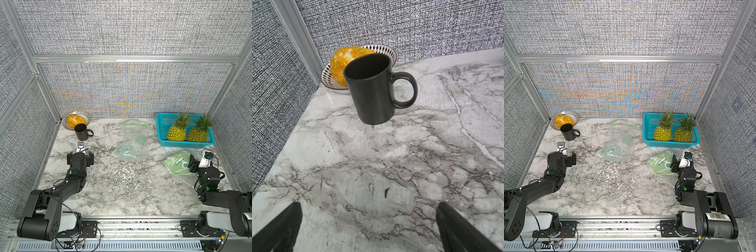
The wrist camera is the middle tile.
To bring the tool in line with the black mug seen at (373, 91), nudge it right.
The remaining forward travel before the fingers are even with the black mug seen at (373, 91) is 0.166m.
